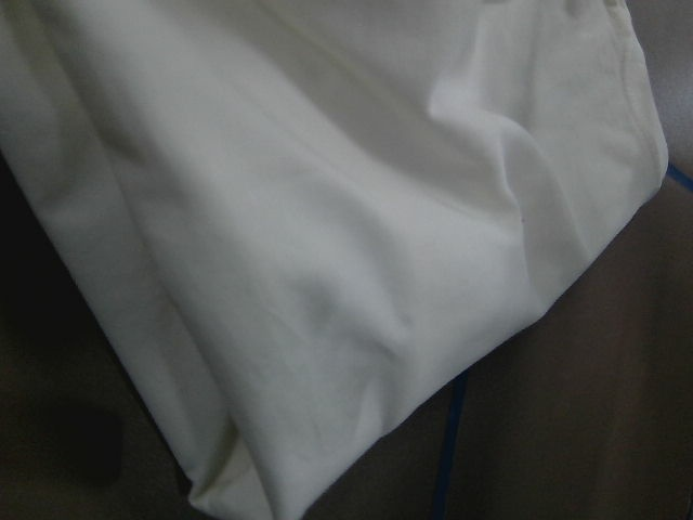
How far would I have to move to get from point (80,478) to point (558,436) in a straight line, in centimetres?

27.3 centimetres

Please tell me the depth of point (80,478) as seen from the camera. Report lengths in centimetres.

14.8 centimetres

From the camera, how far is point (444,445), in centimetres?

25.1 centimetres

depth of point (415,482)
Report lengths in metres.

0.239 metres

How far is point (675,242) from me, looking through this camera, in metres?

0.405 metres

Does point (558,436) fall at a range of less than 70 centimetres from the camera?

yes

